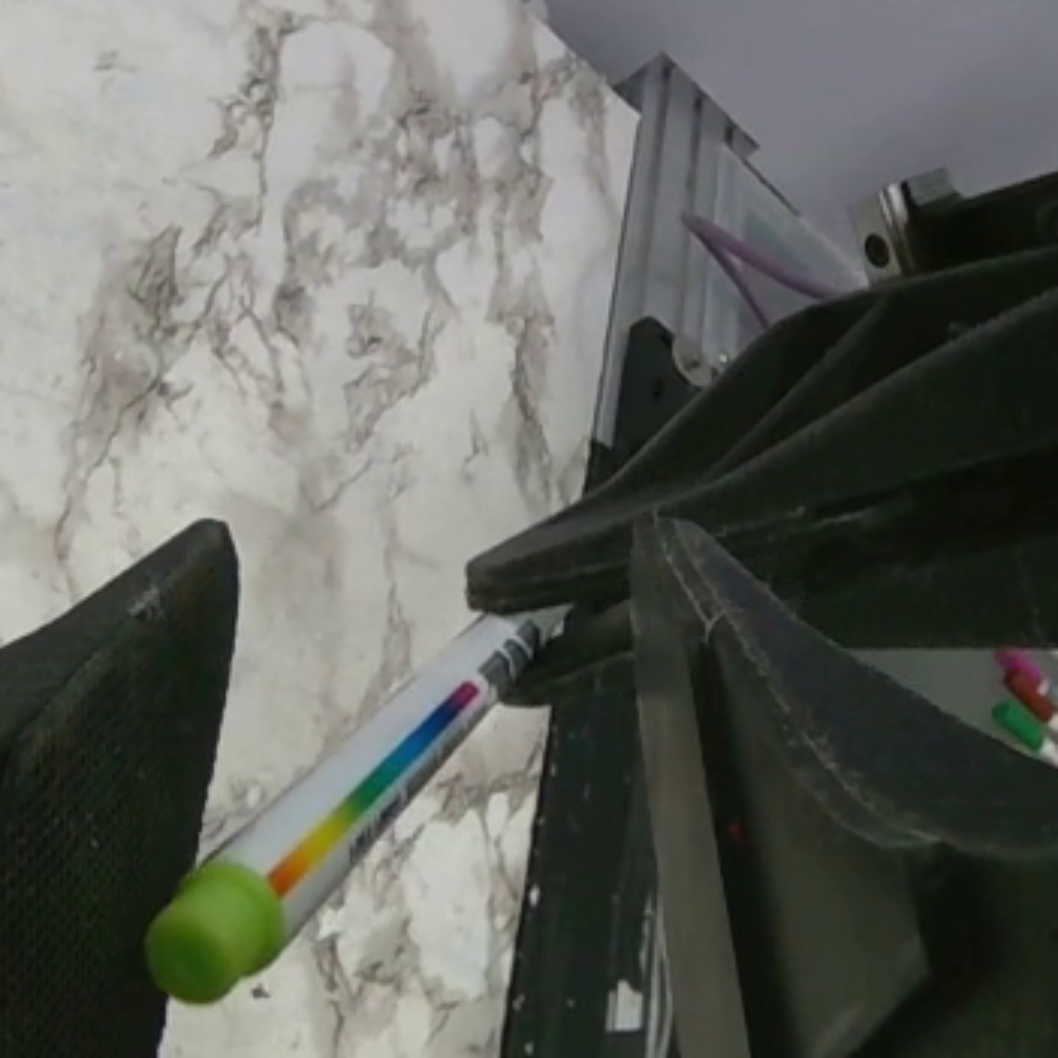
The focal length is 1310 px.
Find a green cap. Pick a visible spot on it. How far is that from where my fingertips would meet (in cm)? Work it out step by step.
Where the fingertips would meet: at (433, 546), depth ≈ 14.9 cm
Green cap: at (215, 938), depth ≈ 10.8 cm
Ahead = object depth − fingertip depth = 10.8 − 14.9 = -4.1 cm
Right of the fingertips ≈ -1.6 cm
Down from the fingertips ≈ 2.7 cm
Total distance = √(ahead² + right² + down²) = √((-4.1)² + (-1.6)² + 2.7²) = 5.2 cm
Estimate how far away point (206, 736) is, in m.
0.12
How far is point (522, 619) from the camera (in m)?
0.19
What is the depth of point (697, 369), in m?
0.66
